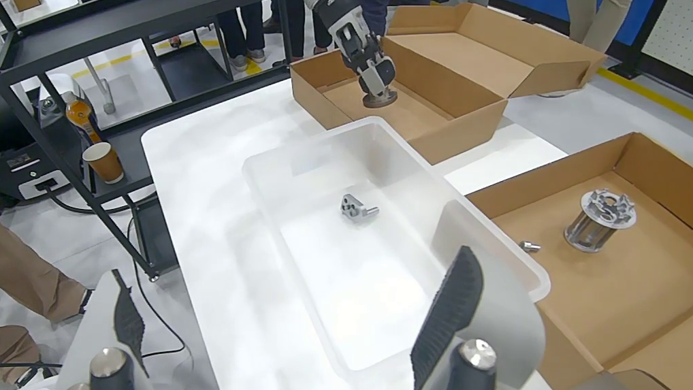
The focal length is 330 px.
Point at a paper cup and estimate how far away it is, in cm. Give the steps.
Position in the image: (104, 162)
Opposite edges: (92, 145), (118, 182)
Apparent span = sqrt((118 - 92)^2 + (182 - 145)^2) = 45 px
Actual span ≈ 11.9 cm
Distance from the camera = focal length * actual span / apparent span = 330 * 11.9 / 45 = 87.3 cm
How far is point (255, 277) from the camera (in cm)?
41.0
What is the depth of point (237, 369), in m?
0.34
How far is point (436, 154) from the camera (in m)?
0.51
